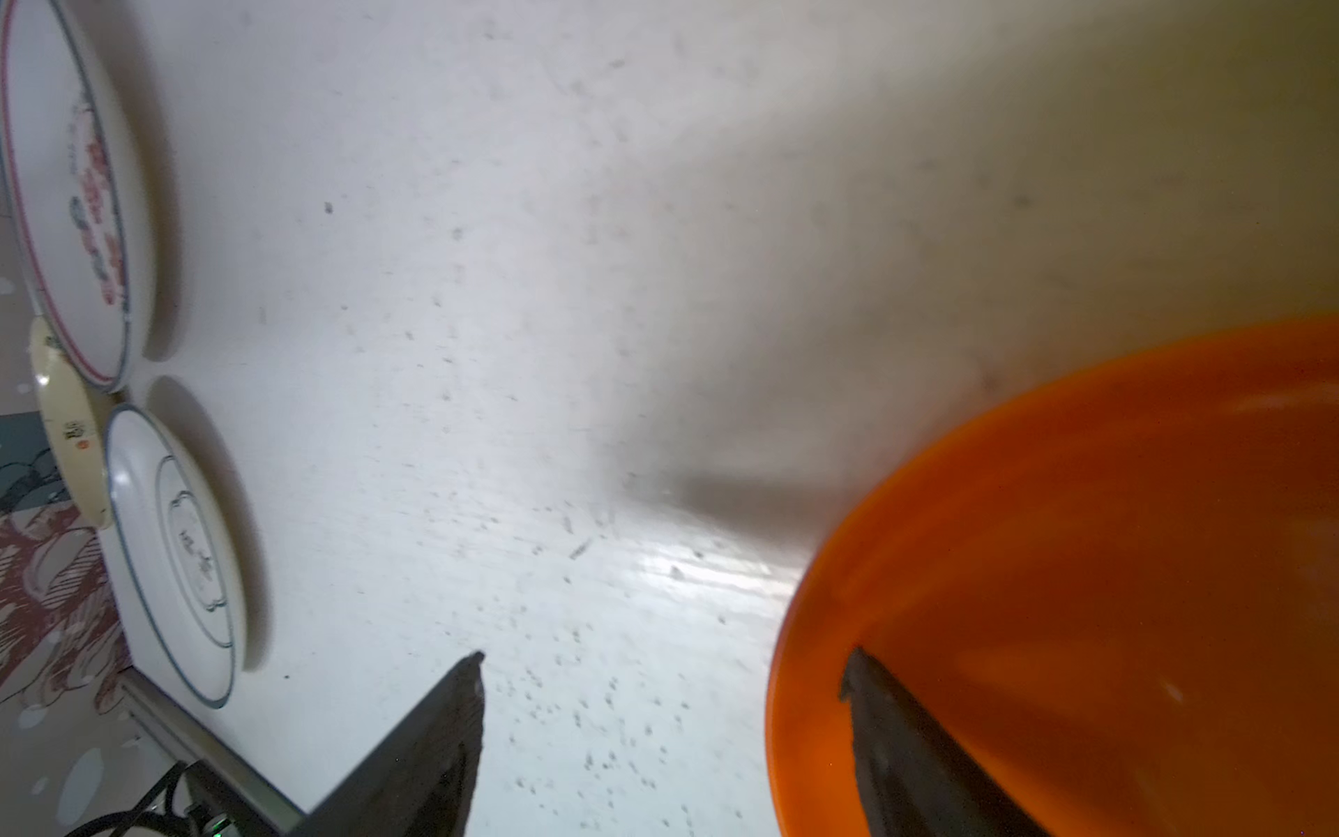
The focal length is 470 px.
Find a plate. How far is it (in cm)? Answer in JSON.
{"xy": [169, 521], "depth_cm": 30.9}
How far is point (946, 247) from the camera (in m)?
0.082
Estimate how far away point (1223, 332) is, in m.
0.068
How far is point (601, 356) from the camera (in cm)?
12.1
